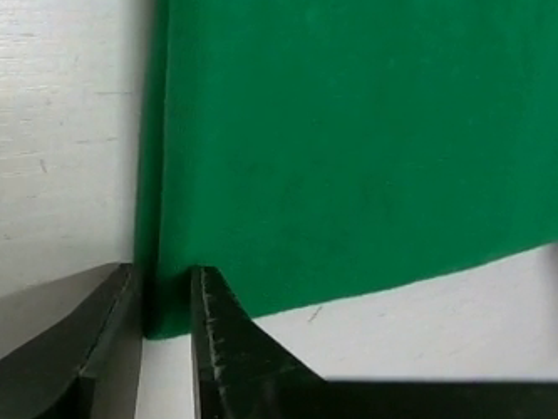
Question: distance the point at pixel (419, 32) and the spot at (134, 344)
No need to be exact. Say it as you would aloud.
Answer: one hundred twelve millimetres

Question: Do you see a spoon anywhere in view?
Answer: No, there isn't one.

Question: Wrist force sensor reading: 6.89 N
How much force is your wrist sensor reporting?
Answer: 6.89 N

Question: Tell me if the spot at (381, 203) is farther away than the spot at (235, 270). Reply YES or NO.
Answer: YES

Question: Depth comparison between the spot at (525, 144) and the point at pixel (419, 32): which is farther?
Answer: the spot at (525, 144)

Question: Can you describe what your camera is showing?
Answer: A piece of green fabric lies on a white surface, with my dark gripper fingers at one of its corners.

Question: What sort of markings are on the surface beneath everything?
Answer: Small, thin scratch-like marks

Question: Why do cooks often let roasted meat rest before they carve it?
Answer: Resting helps the meat hold on to its juices when it is cut.

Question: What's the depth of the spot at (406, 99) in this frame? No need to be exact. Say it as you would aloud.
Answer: one hundred eighty-seven millimetres

